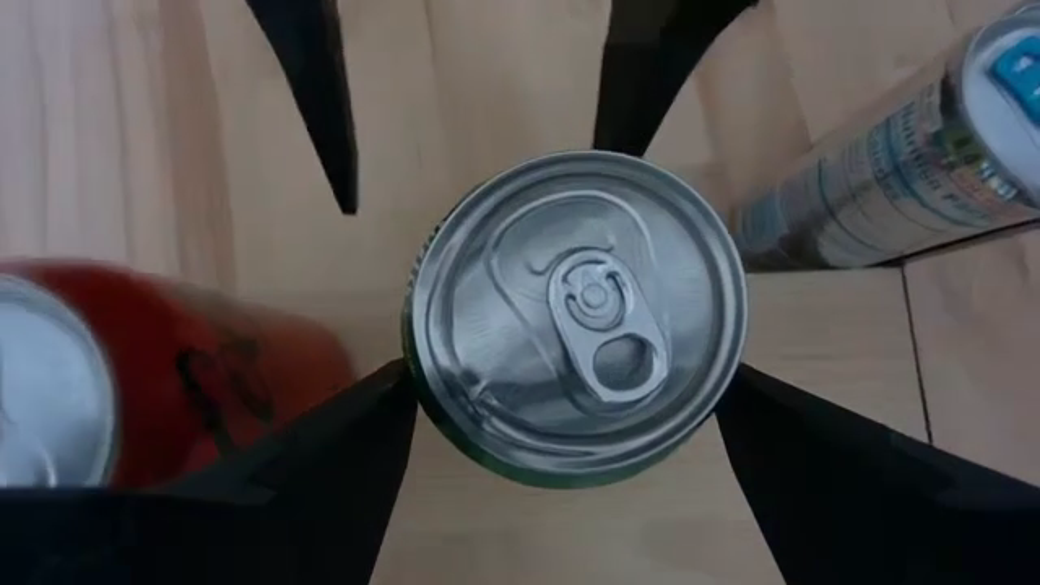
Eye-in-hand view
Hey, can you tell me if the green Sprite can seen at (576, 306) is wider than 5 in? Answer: No
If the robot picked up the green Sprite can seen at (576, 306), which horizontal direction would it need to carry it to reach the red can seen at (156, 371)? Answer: left
